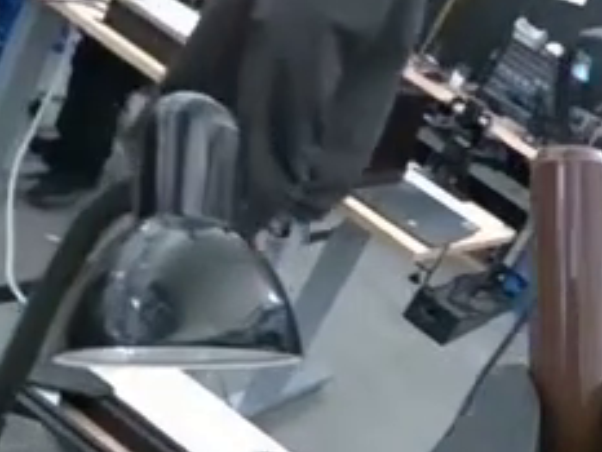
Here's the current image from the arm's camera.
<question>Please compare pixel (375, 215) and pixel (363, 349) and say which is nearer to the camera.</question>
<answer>pixel (375, 215)</answer>
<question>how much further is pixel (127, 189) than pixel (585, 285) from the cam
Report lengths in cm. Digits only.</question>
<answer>42.7</answer>
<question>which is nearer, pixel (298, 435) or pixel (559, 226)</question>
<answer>pixel (559, 226)</answer>
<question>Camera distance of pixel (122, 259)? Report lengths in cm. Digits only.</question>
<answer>47.3</answer>
